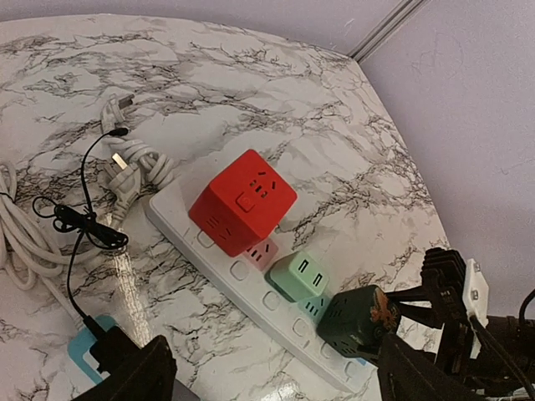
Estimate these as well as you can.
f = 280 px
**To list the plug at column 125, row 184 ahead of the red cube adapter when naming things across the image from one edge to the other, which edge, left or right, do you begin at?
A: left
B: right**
A

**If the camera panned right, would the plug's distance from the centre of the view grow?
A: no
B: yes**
B

